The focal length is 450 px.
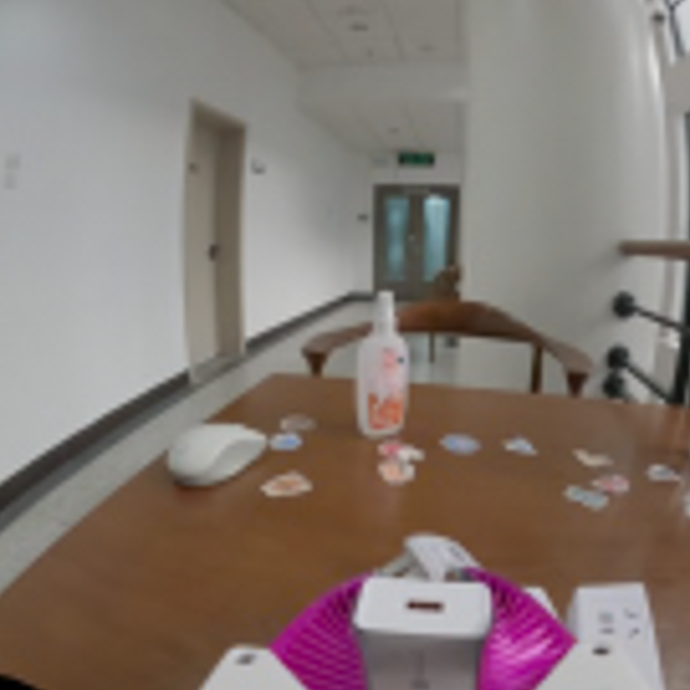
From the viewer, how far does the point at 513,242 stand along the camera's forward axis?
1453 mm

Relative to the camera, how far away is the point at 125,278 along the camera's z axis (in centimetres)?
240.3

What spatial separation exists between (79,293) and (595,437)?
235.2 centimetres

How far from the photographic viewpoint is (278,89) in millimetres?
4129

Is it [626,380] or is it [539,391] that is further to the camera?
[626,380]

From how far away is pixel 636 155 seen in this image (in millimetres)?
1238

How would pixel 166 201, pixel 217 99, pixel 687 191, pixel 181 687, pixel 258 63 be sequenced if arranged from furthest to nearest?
pixel 687 191, pixel 258 63, pixel 217 99, pixel 166 201, pixel 181 687

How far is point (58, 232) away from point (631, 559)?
94.08 inches

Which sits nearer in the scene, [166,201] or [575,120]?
[575,120]

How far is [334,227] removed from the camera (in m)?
6.602

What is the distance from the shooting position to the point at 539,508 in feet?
1.052

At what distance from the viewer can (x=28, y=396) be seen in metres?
1.677

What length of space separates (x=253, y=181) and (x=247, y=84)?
0.961 meters

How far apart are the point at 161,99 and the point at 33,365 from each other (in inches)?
71.62

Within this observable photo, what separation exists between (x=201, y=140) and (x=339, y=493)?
3.639 m

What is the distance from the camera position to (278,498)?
0.355m

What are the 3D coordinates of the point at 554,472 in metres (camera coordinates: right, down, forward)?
(0.196, 0.118, 0.377)

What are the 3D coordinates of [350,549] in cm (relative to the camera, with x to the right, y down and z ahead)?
(0.1, 14.0, 28.6)

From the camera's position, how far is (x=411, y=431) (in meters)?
0.482

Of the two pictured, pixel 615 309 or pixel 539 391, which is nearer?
pixel 539 391

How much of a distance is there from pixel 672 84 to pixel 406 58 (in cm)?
404.9

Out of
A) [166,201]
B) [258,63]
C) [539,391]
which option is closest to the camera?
[539,391]

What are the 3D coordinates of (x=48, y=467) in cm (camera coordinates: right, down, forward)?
(-148.8, 52.6, 176.6)
